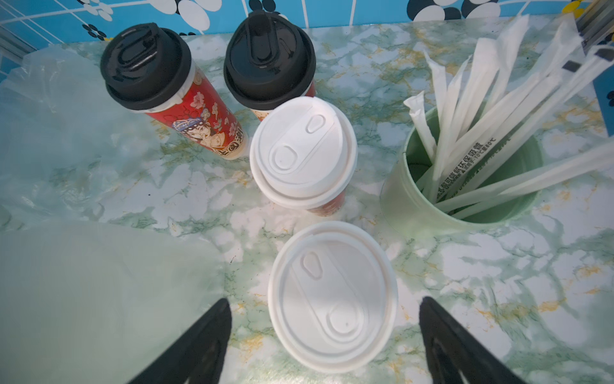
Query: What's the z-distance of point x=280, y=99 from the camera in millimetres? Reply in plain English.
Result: The distance between the lens and point x=280, y=99 is 196mm.
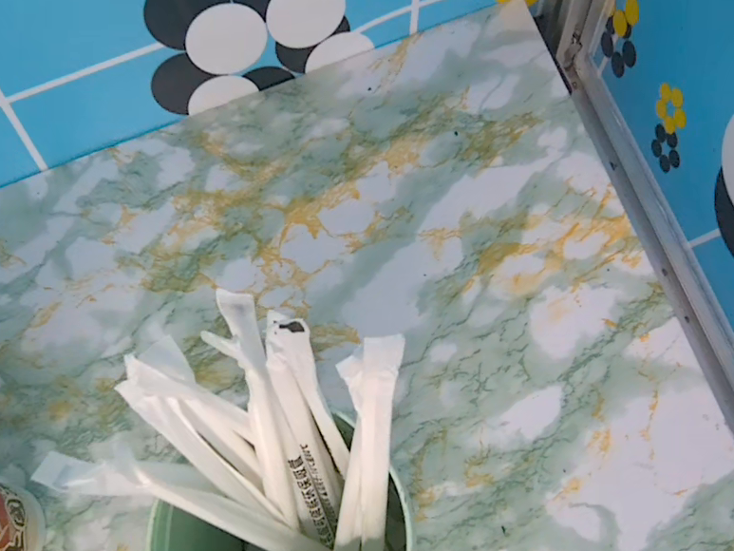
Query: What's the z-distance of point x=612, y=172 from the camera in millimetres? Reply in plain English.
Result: The distance between the lens and point x=612, y=172 is 469mm.
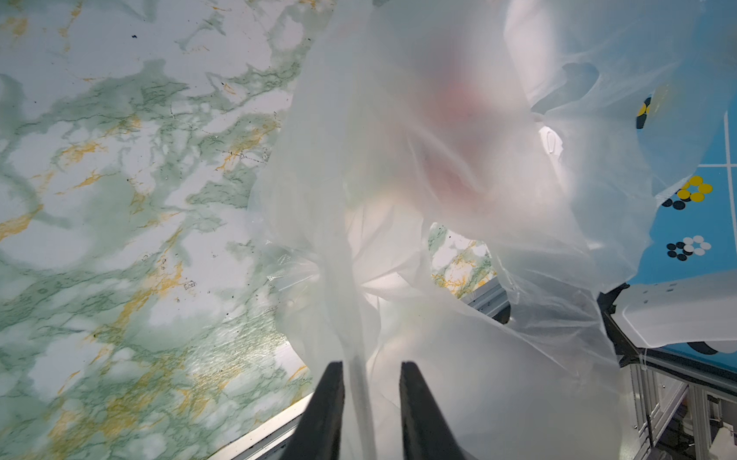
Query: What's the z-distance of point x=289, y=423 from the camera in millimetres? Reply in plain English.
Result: The distance between the lens and point x=289, y=423 is 335mm.
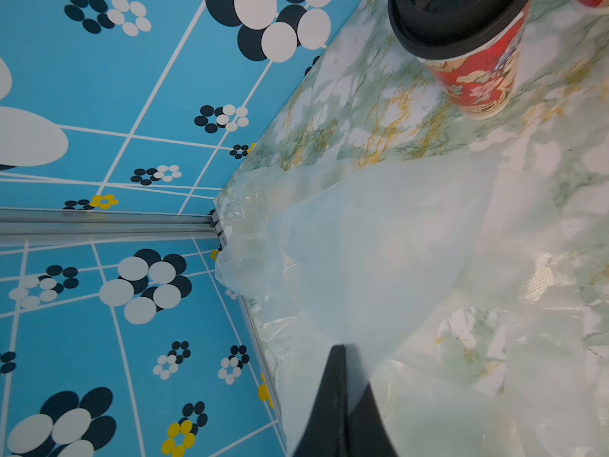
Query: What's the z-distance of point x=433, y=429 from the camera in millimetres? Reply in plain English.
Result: The distance between the lens and point x=433, y=429 is 299mm.
